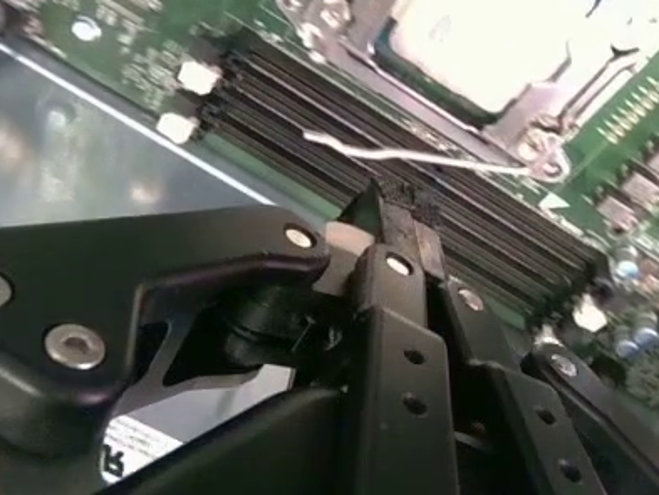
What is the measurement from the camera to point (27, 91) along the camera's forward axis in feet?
0.690

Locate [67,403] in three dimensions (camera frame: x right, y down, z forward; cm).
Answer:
(-2.5, 1.5, 6.5)

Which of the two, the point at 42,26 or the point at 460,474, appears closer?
the point at 460,474

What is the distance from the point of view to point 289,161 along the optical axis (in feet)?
0.736

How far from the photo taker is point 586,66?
6.97 inches

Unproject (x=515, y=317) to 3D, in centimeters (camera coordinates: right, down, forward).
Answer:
(6.9, 2.6, 24.3)

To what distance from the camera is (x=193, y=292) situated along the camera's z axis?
0.093 m

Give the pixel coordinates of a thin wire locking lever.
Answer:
(401, 155)

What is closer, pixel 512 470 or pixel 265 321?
pixel 512 470

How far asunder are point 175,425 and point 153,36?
4.70 inches

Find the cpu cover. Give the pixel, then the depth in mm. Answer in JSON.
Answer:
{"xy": [634, 19], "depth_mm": 167}

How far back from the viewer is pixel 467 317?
0.118 meters

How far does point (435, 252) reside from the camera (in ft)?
0.450

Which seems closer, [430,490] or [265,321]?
[430,490]

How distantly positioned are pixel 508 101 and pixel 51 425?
15.6 centimetres

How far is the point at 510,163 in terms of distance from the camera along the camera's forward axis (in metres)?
0.206

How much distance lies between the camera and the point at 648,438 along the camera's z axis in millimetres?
105

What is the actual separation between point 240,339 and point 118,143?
0.424 ft

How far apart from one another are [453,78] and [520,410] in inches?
4.69
